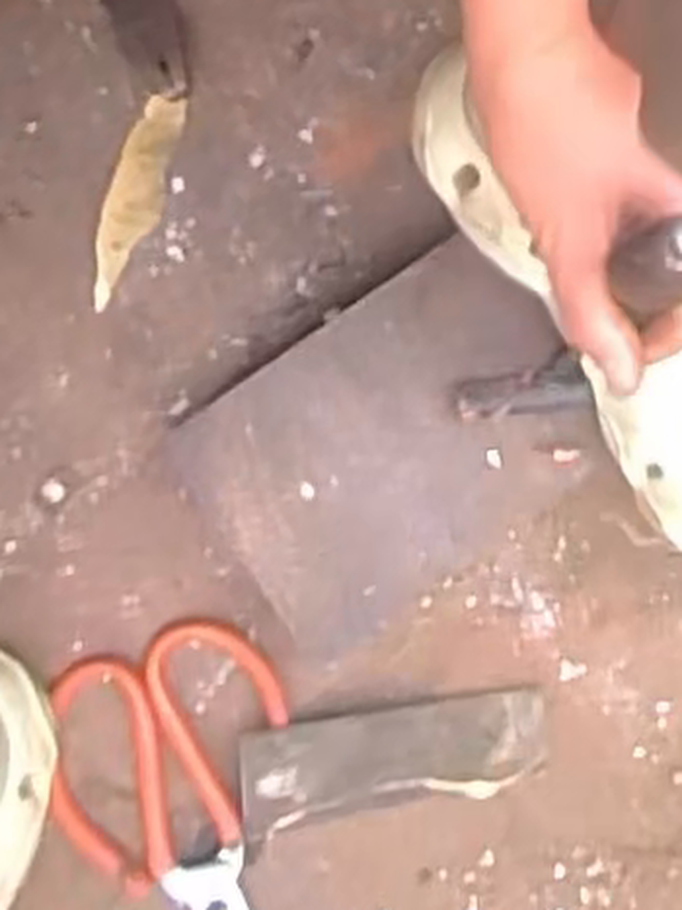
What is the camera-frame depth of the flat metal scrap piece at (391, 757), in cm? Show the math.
Edges: (238, 792), (545, 726)
Real span across the line of sight ≈ 13.7 cm
Span in pixels = √((545 - 238)² + (792 - 726)²) = 314 px
Focal length ≈ 1330 px
Distance from the camera = focal length × real span / span in pixels = 1330 × 13.7 / 314 = 58.0 cm
